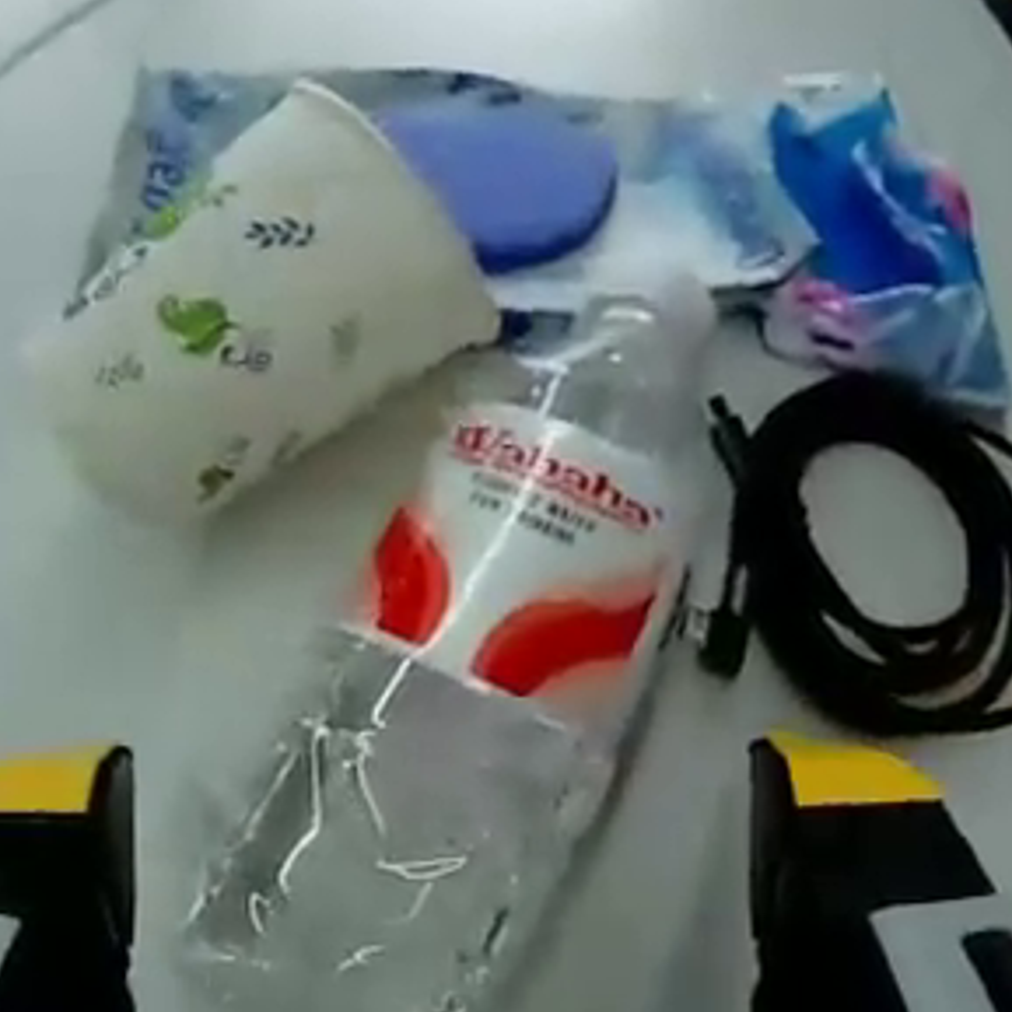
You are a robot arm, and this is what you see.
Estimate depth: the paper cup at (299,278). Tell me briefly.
Roughly 13 cm from the viewpoint.

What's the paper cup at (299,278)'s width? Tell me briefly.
Close to 5 cm.

